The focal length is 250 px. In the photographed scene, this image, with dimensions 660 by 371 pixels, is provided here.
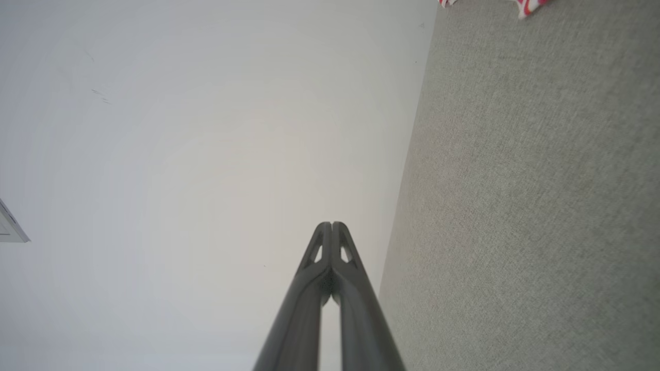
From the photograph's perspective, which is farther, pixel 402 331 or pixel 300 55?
pixel 300 55

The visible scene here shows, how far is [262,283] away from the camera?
718mm

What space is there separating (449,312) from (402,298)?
154 millimetres

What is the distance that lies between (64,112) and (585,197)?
748 mm

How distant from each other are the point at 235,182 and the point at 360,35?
0.41 metres

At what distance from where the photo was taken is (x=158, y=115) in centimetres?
50.4

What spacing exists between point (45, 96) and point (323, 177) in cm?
56.7

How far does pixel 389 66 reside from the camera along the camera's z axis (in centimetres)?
52.2

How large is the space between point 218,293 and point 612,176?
2.662ft

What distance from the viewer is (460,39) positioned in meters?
0.24

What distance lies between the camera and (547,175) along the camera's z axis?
141 millimetres

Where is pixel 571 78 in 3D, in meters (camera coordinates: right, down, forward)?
(0.123, -0.054, 0.126)

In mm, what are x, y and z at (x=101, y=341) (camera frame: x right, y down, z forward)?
(-685, 473, 735)

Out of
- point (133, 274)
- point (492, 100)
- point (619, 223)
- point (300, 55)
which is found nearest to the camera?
point (619, 223)

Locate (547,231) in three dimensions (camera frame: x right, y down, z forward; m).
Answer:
(0.122, 0.027, 0.141)

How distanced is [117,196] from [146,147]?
0.14 metres

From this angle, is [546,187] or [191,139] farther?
[191,139]

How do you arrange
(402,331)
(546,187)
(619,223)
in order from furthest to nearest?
1. (402,331)
2. (546,187)
3. (619,223)

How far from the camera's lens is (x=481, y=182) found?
7.77 inches

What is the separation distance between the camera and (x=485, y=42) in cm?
19.7

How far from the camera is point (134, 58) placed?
0.45 meters

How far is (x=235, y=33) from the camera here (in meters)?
0.47

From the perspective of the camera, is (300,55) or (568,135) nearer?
(568,135)
